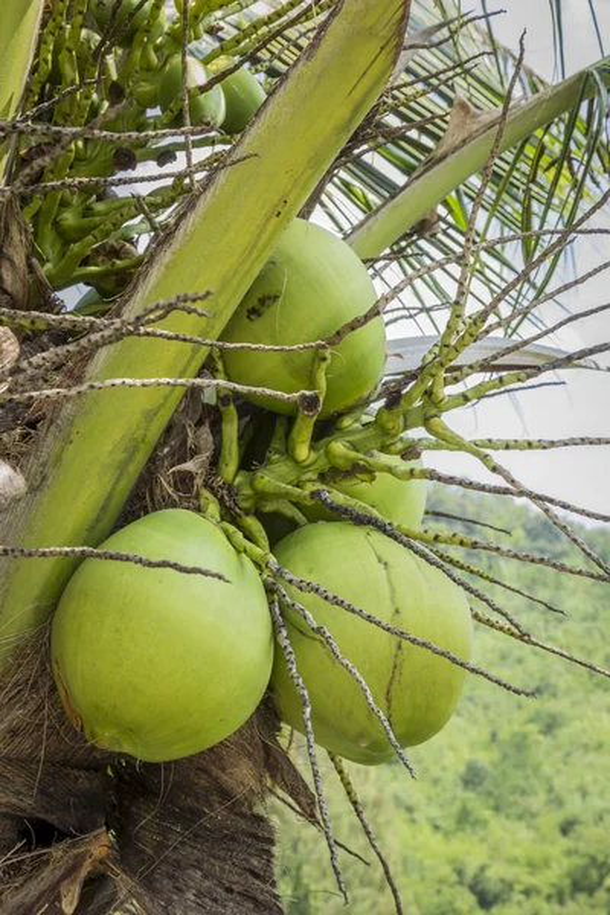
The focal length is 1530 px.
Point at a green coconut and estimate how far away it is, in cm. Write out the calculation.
Pixel: (162, 641)
Edges: (131, 754), (199, 516)
Apparent size = √((199 - 131)² + (754 - 516)²) = 248 px
Physical size ≈ 22.0 cm
Depth = focal length · physical size / apparent size = 1530 · 22.0 / 248 = 135.7 cm
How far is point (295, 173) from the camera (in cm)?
140.9
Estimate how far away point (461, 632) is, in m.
1.485
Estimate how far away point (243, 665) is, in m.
1.377
